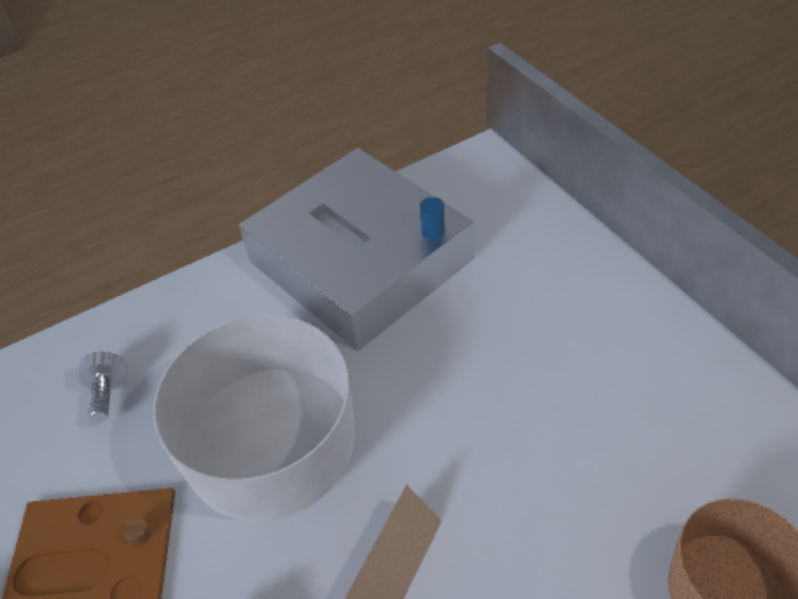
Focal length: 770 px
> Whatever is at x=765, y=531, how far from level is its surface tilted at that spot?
86°
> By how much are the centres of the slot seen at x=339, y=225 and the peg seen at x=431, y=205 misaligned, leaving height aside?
11 cm
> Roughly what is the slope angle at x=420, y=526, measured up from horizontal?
54°
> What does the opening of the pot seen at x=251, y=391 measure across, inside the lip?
18 cm
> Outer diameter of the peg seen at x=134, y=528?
2 cm
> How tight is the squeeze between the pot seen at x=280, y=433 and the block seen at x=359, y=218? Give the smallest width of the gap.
5 cm
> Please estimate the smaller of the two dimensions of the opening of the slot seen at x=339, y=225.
2 cm
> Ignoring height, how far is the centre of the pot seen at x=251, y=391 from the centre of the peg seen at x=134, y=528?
15 cm
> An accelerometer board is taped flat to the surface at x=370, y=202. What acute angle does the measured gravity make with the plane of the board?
90°
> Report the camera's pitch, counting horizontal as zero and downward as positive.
50°
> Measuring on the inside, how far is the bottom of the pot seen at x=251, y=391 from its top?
9 cm
